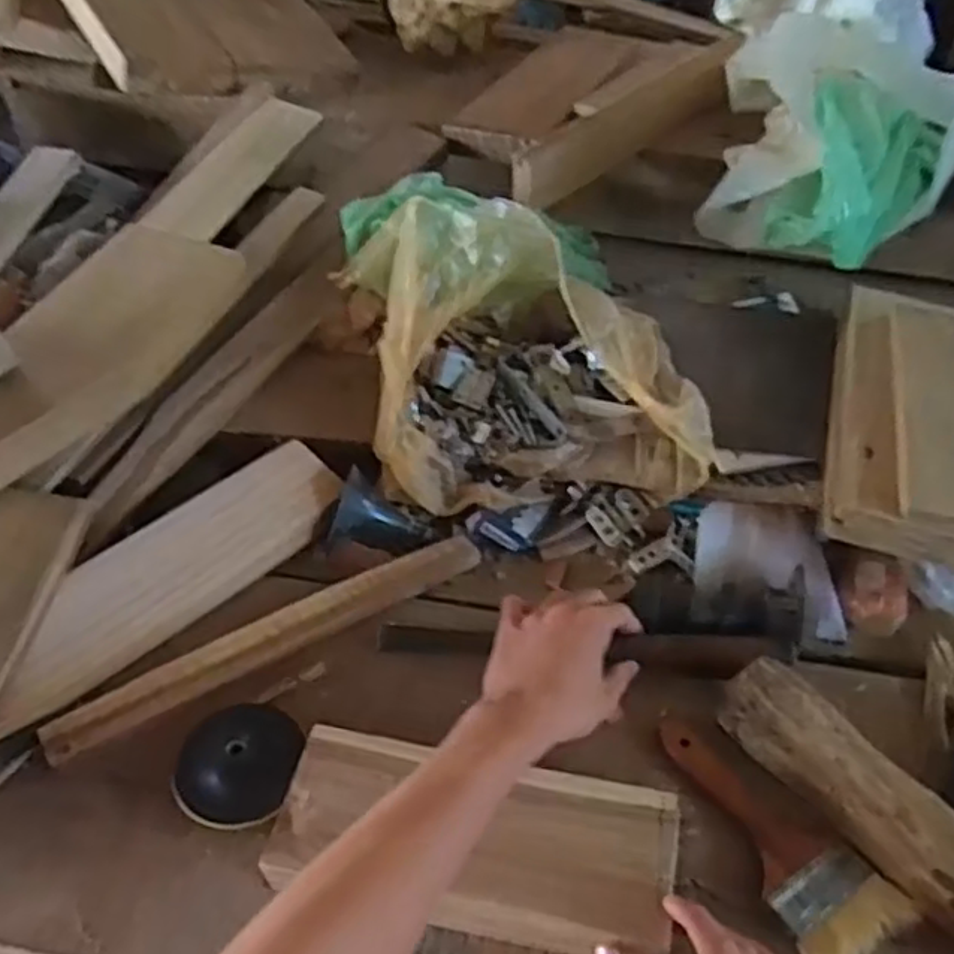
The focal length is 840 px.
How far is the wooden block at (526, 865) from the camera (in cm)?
50.6
